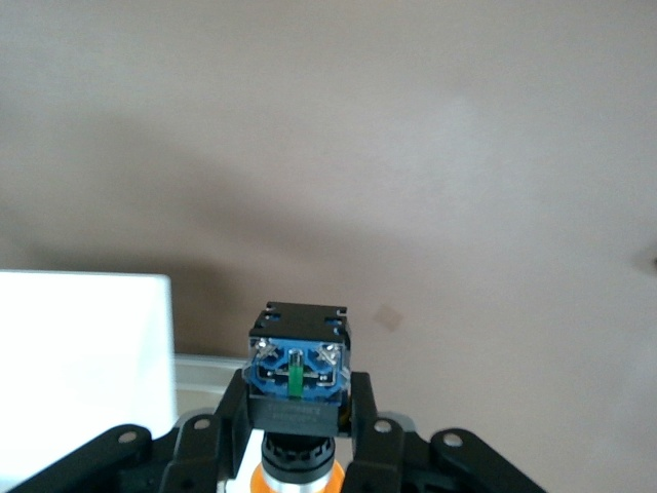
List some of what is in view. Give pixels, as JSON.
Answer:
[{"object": "yellow button", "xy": [335, 479]}]

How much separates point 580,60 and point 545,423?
15.67 inches

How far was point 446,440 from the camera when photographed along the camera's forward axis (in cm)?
10.7

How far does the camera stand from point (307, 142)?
1.437 feet

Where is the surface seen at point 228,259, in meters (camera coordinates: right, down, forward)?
(-0.121, 0.013, 0.467)

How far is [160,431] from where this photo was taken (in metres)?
0.27

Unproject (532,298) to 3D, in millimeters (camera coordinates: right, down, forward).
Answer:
(222, 56, 437)

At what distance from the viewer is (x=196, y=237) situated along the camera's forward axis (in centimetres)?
46.7

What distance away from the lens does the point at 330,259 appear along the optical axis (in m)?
0.45

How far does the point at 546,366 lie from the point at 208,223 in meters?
0.42

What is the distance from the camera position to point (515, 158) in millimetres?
418

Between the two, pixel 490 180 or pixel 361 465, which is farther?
pixel 490 180

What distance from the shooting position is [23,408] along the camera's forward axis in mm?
288

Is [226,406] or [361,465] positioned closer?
[361,465]

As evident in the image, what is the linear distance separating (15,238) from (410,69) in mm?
514

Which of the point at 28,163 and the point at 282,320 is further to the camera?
the point at 28,163

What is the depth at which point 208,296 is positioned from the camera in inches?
18.75

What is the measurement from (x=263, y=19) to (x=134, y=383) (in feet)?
1.24
